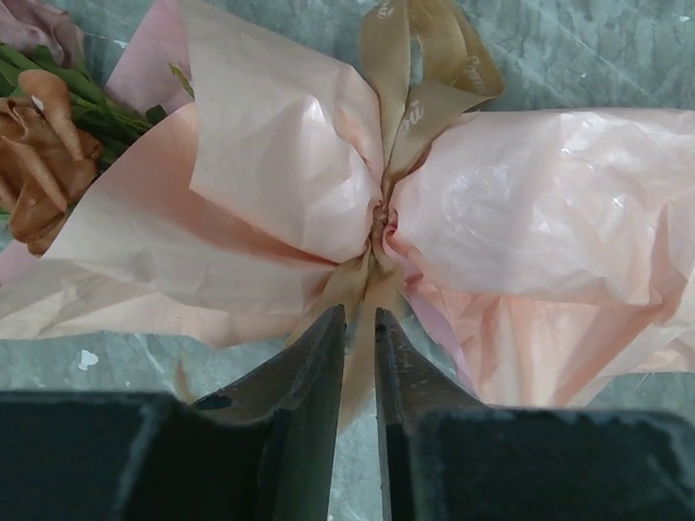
**Check which of the rust rose at (34, 153) and the surface at (500, 320) is farther from the camera.**
The surface at (500, 320)

**What distance separates the rust rose at (34, 153) from the salmon-pink paper at (593, 216)? (in cm)**
20.9 cm

**Is the surface at (610, 389) at less than 51 cm from the camera? Reply YES or NO.**
YES

**How far is the salmon-pink paper at (593, 216) from me, looking through this camera? (in cm)**
18.4 cm

**Between the surface at (331, 193) and the surface at (500, 320), what's the distance? (in cm)**
10.2 cm

**please estimate depth for the surface at (429, 268)
(in cm)**
19.1 cm

**Which one is less deep in the scene, the surface at (279, 393) or the surface at (154, 389)?**
The surface at (279, 393)

